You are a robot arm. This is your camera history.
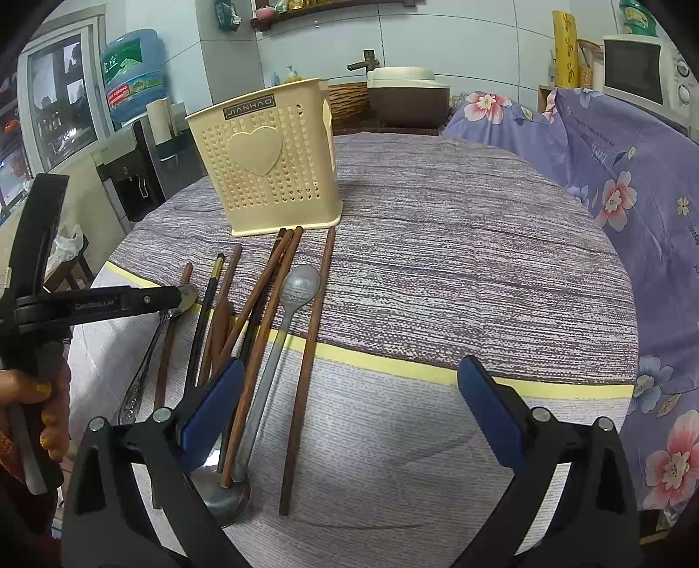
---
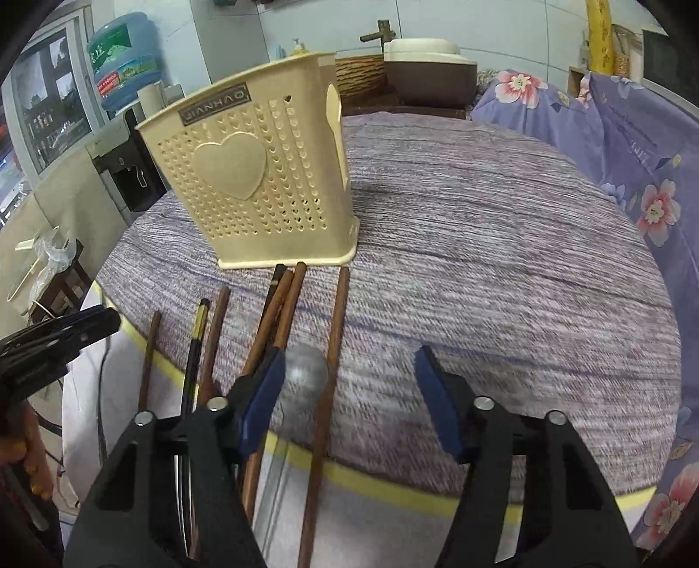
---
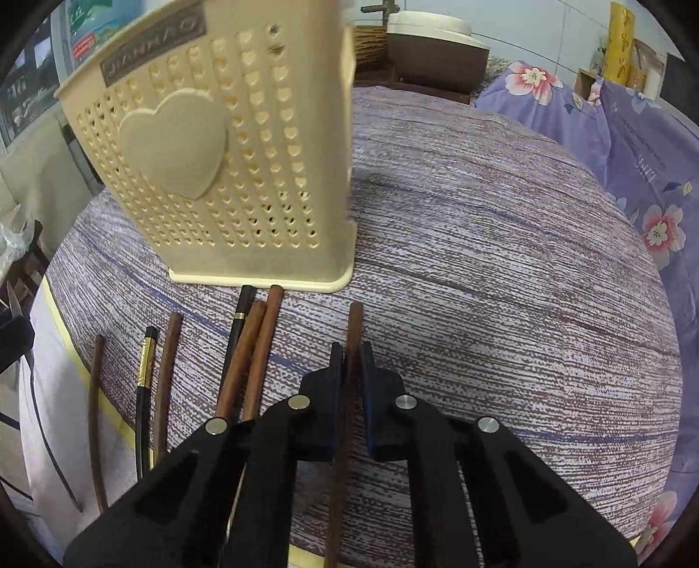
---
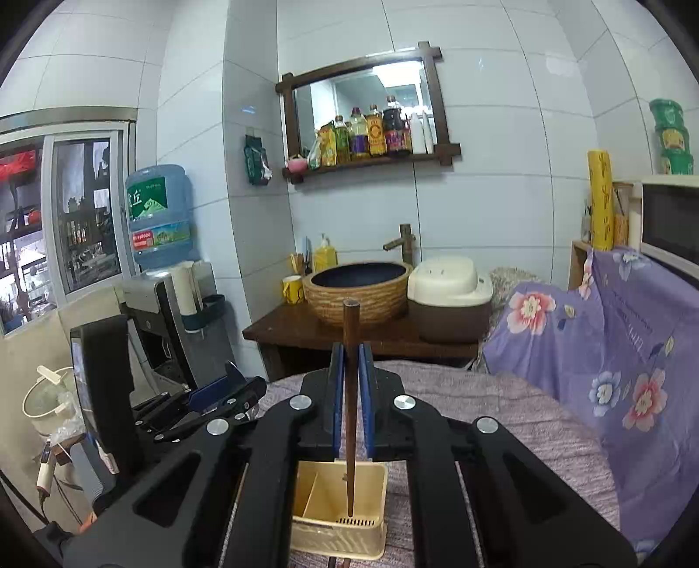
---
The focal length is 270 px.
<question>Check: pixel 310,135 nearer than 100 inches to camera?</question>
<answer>Yes</answer>
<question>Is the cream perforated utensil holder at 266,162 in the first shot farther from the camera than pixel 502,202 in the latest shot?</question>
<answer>No</answer>
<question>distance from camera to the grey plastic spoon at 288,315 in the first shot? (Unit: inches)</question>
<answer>7.5 inches</answer>
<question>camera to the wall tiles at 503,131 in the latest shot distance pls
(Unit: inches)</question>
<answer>32.5 inches</answer>
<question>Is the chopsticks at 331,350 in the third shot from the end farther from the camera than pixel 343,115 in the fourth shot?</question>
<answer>No</answer>
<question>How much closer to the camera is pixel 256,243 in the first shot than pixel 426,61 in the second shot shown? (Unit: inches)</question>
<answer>6.0 inches</answer>
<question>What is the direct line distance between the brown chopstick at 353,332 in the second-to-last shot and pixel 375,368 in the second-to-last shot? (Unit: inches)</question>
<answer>1.5 inches</answer>
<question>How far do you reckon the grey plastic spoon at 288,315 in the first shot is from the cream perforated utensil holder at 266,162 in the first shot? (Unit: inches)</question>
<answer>5.9 inches</answer>
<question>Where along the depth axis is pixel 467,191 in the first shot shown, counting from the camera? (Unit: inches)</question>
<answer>12.4 inches</answer>
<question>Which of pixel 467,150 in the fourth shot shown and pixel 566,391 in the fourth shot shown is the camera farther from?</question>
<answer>Pixel 467,150 in the fourth shot shown</answer>
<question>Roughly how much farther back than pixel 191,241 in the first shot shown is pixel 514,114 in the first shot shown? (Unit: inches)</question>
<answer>8.6 inches</answer>
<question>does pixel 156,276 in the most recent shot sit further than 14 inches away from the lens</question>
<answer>Yes</answer>
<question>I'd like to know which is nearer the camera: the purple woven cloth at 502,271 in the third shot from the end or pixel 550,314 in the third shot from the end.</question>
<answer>Pixel 550,314 in the third shot from the end</answer>
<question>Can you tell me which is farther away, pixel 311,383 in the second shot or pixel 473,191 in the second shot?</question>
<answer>Pixel 473,191 in the second shot</answer>
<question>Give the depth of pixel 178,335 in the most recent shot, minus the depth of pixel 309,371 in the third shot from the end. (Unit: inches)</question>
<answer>25.9 inches</answer>
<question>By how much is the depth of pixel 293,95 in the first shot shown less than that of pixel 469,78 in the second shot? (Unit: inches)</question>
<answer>10.5 inches</answer>
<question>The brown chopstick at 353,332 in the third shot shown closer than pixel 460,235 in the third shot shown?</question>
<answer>Yes</answer>
